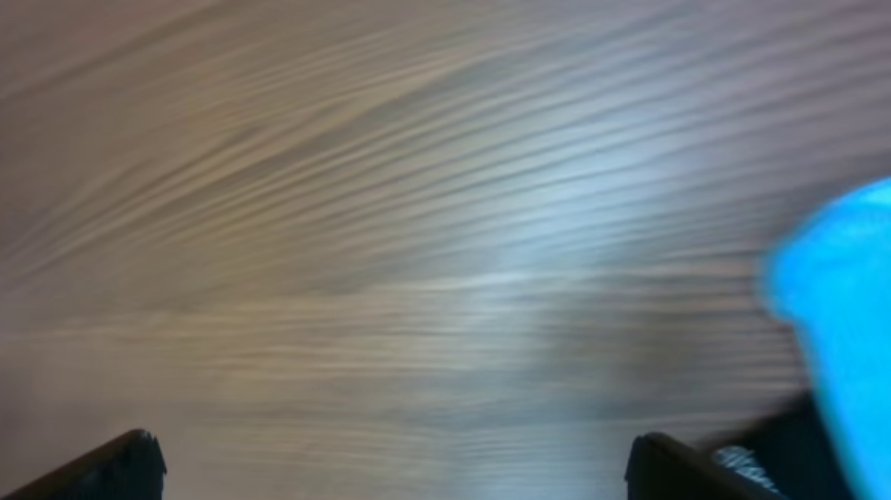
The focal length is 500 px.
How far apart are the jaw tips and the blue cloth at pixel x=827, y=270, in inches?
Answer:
Estimated at 9 inches.
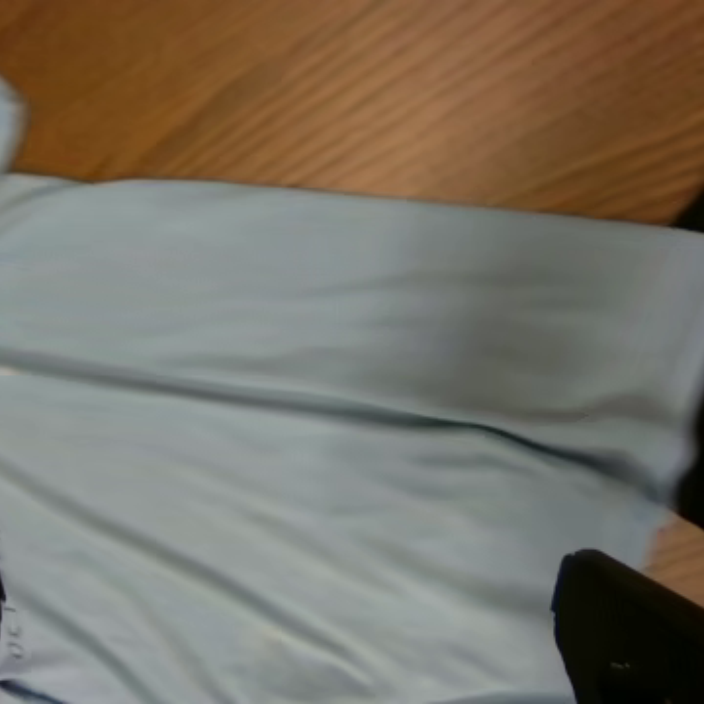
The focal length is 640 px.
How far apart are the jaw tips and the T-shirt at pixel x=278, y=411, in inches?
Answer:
Estimated at 11 inches.
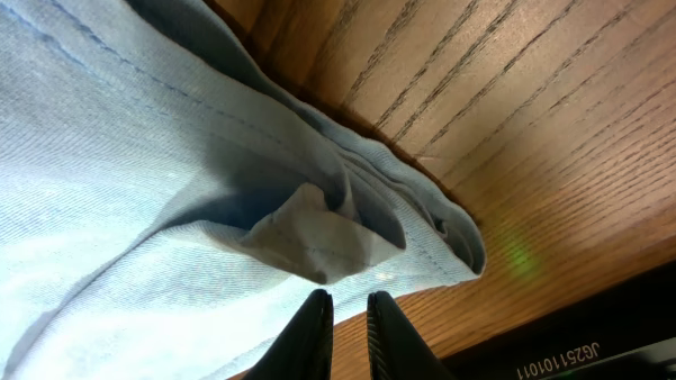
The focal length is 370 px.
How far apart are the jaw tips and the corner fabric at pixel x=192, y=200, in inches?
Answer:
Estimated at 2 inches.
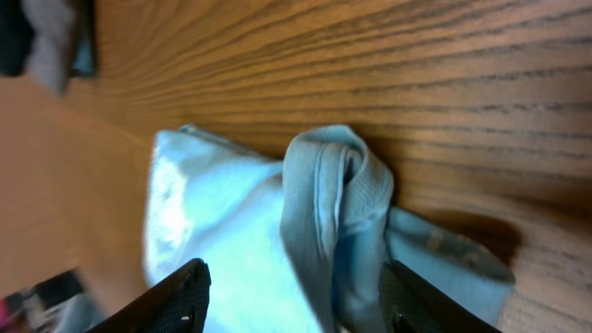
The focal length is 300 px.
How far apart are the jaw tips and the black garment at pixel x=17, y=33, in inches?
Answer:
Estimated at 16 inches.
